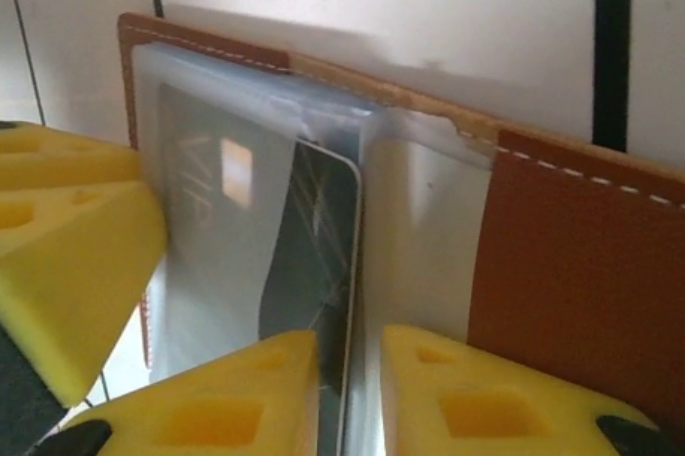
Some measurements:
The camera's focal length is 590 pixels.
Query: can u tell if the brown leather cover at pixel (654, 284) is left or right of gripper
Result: right
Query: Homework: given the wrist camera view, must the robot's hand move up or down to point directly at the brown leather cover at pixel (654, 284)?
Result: up
